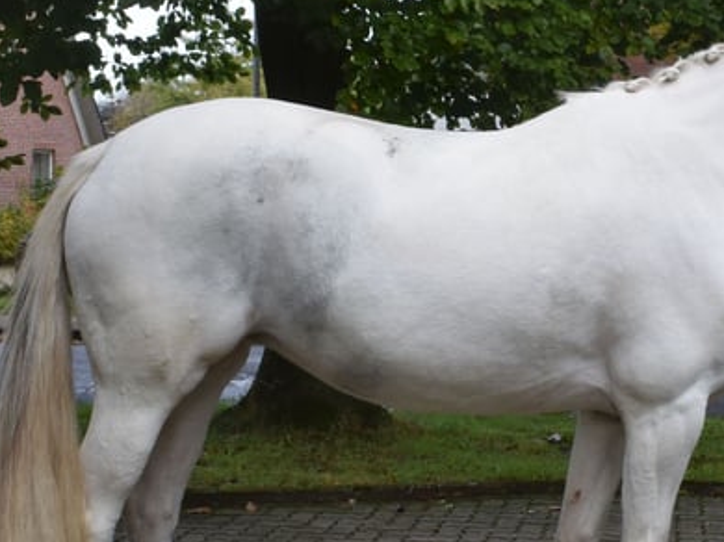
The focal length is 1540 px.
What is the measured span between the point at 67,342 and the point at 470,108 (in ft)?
21.0

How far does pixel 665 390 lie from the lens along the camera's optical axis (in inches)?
194

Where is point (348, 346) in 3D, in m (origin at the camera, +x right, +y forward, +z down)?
(-0.04, 5.02, 0.24)

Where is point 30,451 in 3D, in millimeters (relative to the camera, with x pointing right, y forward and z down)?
(-1037, 4897, 569)

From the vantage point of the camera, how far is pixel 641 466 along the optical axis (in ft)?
16.4

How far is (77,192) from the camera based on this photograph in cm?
520

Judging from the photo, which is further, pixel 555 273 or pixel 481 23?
pixel 481 23

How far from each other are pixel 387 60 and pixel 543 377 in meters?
4.80

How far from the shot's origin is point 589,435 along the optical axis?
17.6 feet

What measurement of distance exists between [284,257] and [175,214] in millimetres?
375

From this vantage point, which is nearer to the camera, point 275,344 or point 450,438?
point 275,344

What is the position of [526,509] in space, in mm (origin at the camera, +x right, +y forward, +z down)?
(1043, 9709, 1517)

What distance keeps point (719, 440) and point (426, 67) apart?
4.18m

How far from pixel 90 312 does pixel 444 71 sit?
235 inches

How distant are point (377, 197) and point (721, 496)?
231 inches

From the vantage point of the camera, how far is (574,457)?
17.7 feet

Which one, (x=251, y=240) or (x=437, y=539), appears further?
(x=437, y=539)

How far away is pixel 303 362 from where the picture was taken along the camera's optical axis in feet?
17.2

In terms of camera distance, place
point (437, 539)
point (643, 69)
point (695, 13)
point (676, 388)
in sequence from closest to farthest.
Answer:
point (676, 388), point (437, 539), point (695, 13), point (643, 69)

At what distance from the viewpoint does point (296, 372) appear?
1145cm

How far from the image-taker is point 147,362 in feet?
16.3

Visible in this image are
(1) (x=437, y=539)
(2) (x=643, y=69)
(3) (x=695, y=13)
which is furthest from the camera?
(2) (x=643, y=69)

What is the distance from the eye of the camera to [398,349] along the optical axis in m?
4.99
